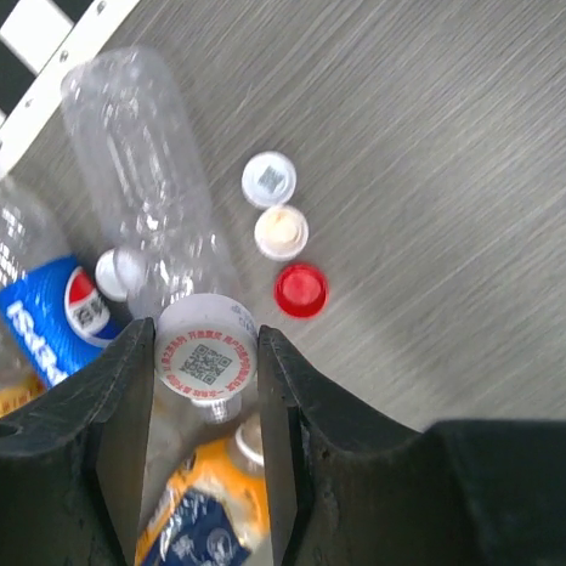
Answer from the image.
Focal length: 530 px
Input: How wide does the red cap located at [300, 289] measure?
(A) 3.1cm
(B) 5.5cm
(C) 9.7cm
Output: (A) 3.1cm
Input: The white bottle cap located at [267, 177] less wide than 2cm?
(A) No
(B) Yes
Output: (A) No
Input: how far between the red cap located at [300, 289] and the white bottle cap located at [267, 177]
(A) 10.9cm
(B) 4.4cm
(C) 6.9cm
(D) 17.2cm
Output: (C) 6.9cm
